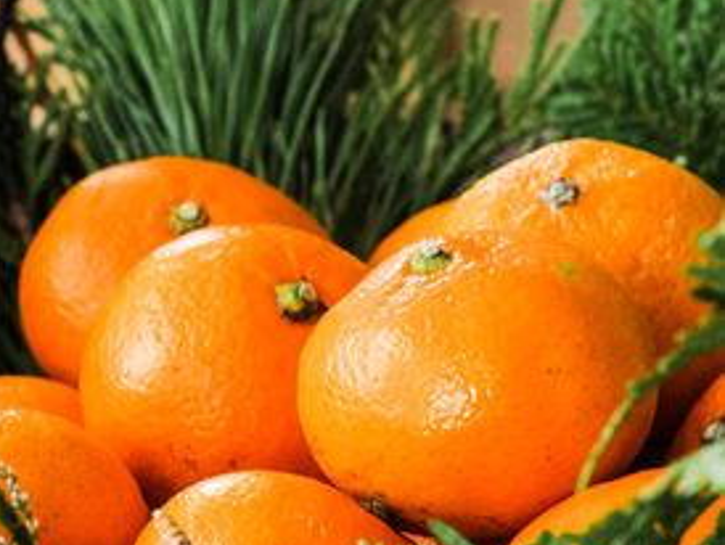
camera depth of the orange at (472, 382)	26.3 inches
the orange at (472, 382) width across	2.5 inches
